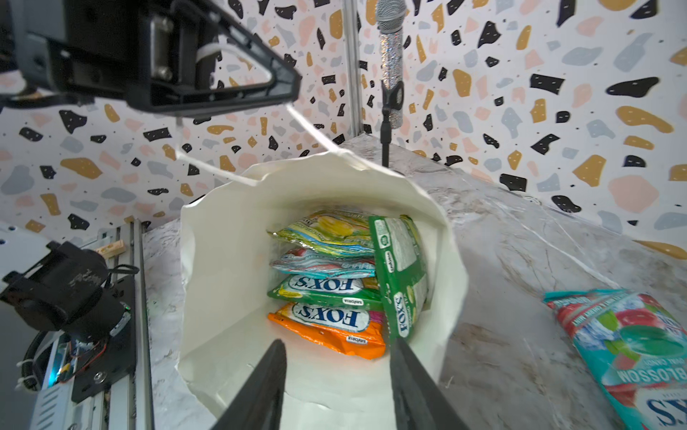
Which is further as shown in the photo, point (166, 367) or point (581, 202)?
point (581, 202)

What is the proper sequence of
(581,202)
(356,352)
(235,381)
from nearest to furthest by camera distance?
(235,381), (356,352), (581,202)

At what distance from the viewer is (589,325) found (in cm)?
28.2

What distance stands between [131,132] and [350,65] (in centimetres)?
62.6

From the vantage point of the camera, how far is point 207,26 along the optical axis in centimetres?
12.8

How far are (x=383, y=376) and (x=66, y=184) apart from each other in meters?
0.727

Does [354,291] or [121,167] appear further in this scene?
[121,167]

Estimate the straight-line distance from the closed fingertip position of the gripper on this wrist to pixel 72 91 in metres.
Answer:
0.157

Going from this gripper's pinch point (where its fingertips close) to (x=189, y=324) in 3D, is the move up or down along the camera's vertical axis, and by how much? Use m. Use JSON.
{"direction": "down", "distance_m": 0.036}

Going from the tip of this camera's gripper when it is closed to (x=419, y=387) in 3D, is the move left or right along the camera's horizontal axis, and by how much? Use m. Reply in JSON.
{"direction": "right", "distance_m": 0.024}

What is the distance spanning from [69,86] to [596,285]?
0.576 m

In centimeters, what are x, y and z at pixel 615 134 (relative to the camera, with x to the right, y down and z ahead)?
(45.4, -12.0, 39.3)

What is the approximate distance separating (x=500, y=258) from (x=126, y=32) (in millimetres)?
498

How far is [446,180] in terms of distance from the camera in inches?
23.31

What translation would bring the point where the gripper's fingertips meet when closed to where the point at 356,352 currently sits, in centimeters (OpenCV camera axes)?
(2.0, 8.7, 16.0)

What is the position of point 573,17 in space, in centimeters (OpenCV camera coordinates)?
(37.1, -28.8, 37.8)

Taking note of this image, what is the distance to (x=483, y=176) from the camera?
0.601 metres

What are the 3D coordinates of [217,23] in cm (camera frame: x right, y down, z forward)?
(-6.2, -9.2, 12.4)

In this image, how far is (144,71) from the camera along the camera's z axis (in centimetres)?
12.1

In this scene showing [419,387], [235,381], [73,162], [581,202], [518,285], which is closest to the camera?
[419,387]

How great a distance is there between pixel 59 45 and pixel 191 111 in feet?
0.167

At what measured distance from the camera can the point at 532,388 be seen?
0.270 m

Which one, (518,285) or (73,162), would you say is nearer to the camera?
(518,285)

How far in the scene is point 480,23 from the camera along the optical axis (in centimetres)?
47.8

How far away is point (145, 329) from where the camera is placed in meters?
0.389

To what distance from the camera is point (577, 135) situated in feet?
1.412

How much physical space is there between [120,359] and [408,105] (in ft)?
2.601
